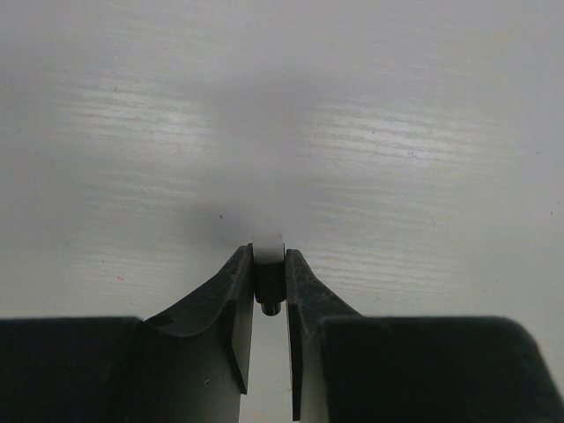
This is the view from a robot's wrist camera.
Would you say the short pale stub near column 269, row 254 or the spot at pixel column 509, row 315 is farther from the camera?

spot at pixel column 509, row 315

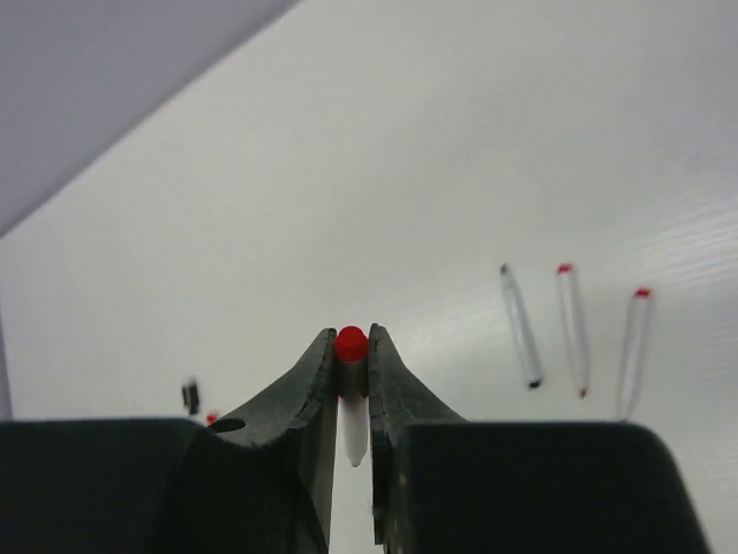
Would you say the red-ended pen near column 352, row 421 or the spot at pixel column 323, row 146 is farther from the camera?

spot at pixel column 323, row 146

